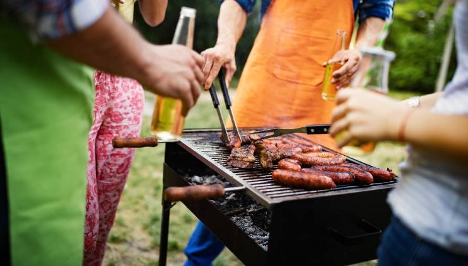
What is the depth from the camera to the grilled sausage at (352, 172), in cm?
204.0
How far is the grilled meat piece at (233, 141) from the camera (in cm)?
252.3
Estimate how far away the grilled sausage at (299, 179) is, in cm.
185.5
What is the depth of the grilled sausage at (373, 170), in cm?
210.9
